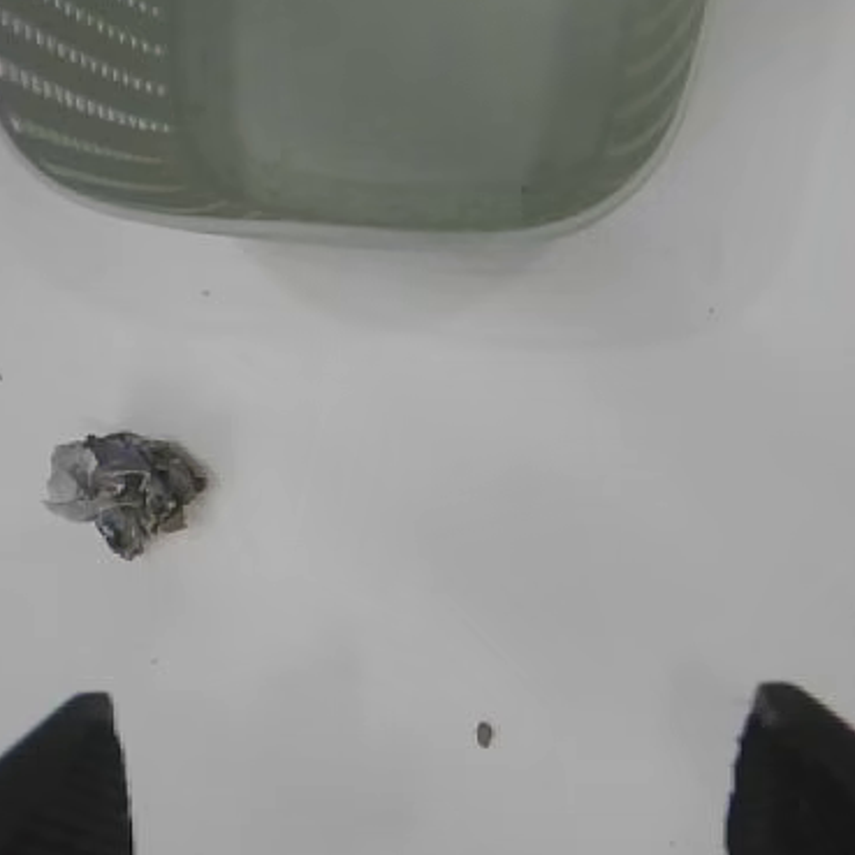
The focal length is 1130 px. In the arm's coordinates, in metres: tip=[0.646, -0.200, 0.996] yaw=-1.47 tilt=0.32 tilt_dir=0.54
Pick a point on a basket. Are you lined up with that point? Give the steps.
Basket: pixel (339, 89)
Where the gripper would land: (506, 470)
Offset right in the picture ~ -0.048 m
Offset up in the picture ~ 0.105 m
Picture right, in the arm's axes = (cos(yaw), sin(yaw)) = (cos(-1.47), sin(-1.47)) = (0.101, -0.995)
Picture up, in the arm's axes = (-sin(yaw), cos(yaw)) = (0.995, 0.101)
Move = offset right * picture right + offset up * picture up = -0.048 * (0.101, -0.995) + 0.105 * (0.995, 0.101) = (0.100, 0.058) m
Target = tip + move = (0.646, -0.200) + (0.100, 0.058) = (0.746, -0.142) m
Distance to move = sqrt(0.100**2 + 0.058**2) = 0.116 m
Lined up (within 0.02 m)? 0.116 >= 0.02, so no
